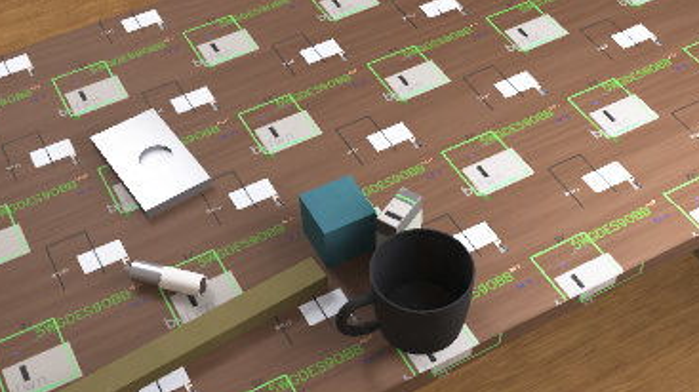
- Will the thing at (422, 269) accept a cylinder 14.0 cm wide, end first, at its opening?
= no
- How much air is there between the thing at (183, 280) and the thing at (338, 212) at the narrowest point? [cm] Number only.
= 10.6
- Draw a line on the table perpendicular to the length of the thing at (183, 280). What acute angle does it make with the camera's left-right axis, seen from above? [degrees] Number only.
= 70
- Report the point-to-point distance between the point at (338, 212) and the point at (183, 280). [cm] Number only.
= 15.5
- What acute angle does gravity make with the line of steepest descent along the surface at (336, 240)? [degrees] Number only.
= 1
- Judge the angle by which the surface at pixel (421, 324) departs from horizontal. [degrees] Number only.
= 88
